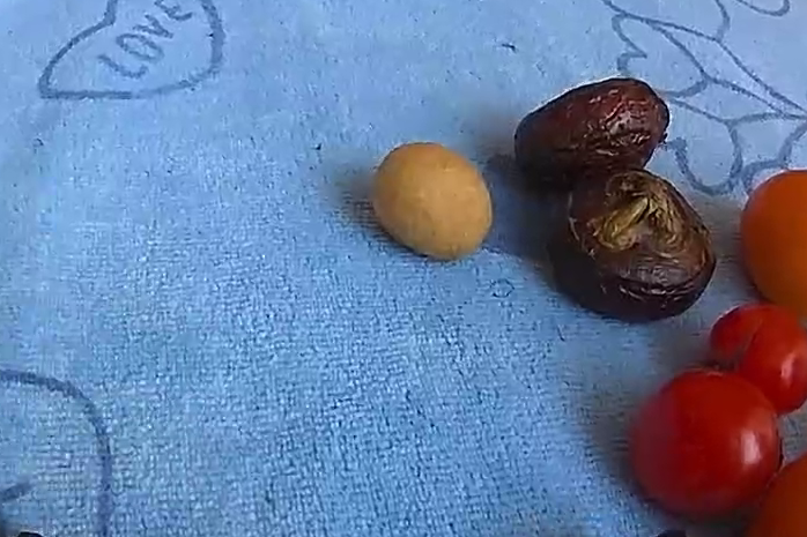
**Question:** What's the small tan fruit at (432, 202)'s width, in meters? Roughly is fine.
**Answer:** 0.03

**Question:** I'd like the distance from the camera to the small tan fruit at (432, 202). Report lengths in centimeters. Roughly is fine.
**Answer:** 15

